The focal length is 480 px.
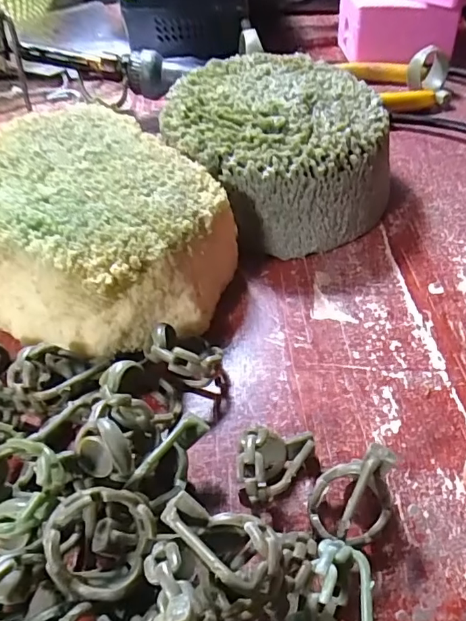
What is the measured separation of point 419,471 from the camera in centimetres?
15.1

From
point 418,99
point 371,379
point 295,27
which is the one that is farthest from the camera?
point 295,27

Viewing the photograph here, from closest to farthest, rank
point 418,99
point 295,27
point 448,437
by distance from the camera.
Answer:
point 448,437 → point 418,99 → point 295,27

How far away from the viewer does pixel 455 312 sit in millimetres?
199

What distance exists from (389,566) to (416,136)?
0.815 ft

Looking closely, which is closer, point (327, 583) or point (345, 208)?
point (327, 583)

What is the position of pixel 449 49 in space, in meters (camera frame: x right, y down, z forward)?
(0.145, -0.168, 0.334)

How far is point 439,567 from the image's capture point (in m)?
0.129

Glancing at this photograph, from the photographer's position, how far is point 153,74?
0.297 m

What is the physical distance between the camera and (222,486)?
0.514 ft

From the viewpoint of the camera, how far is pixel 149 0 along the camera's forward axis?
0.341 m

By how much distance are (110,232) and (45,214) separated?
0.085 feet

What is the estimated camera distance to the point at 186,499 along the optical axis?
0.122 meters

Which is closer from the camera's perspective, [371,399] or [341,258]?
[371,399]

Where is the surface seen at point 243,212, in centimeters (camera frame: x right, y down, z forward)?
(0.7, -3.9, 21.8)

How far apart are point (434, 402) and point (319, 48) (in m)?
0.300

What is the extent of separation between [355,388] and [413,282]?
2.56 inches

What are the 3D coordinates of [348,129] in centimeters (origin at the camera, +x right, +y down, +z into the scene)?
(5.1, -7.4, 21.6)

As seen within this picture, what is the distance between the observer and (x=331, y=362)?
0.188 meters

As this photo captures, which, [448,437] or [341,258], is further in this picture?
[341,258]

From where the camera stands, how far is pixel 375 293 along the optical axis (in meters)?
0.211

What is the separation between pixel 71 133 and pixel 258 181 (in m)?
0.081

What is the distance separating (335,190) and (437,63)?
0.168 meters
